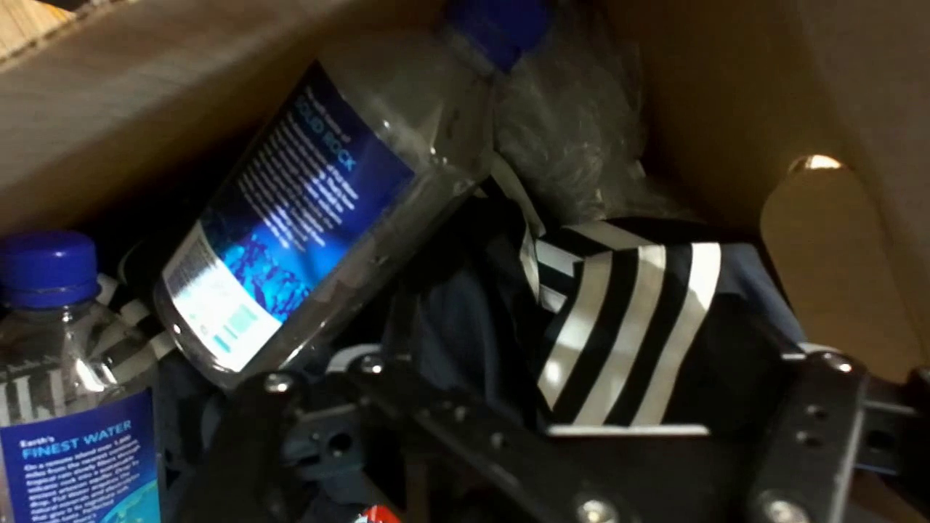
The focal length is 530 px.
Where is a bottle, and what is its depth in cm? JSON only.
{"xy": [360, 168], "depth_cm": 16.1}
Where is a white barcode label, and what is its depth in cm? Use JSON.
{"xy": [234, 325], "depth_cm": 18.7}
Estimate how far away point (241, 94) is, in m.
0.180
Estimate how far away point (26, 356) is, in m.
0.196
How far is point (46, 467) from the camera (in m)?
0.197
